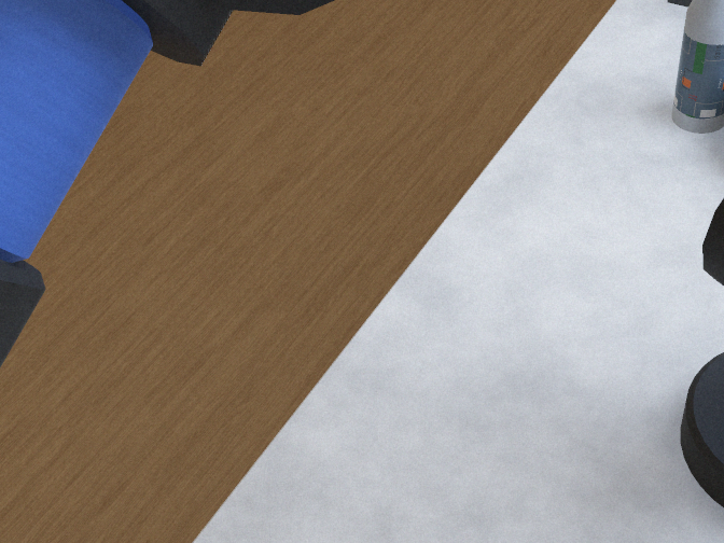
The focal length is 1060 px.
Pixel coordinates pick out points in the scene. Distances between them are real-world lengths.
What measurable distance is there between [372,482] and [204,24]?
451mm

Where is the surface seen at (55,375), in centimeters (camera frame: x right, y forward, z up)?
(-58.0, 197.9, -19.7)

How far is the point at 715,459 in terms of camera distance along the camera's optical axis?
62.6 centimetres

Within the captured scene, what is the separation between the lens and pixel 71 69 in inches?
10.31

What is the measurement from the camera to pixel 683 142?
2.917 ft

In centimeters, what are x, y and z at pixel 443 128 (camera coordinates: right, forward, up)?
(18.5, 241.7, 32.6)

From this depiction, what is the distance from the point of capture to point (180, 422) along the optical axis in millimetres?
1873

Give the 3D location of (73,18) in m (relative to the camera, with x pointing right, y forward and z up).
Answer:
(-0.072, 0.260, 0.063)

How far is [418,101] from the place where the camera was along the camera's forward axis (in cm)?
250.0

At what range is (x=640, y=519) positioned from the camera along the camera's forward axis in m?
0.640

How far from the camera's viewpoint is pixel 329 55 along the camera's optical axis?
2.676 m

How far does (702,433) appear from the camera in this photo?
2.096 feet

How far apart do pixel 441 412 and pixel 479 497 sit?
0.071m

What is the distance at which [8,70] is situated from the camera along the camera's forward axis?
0.256 metres
